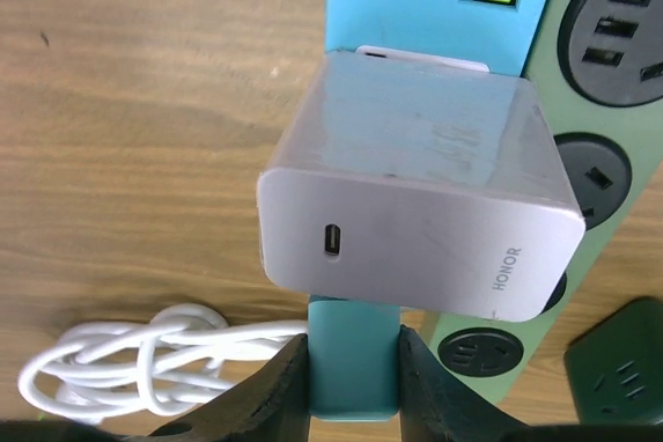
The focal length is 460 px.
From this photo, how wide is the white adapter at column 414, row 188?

roughly 5.4 centimetres

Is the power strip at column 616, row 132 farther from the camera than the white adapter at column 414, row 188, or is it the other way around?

the power strip

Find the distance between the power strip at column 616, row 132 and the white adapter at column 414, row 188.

roughly 7.7 centimetres

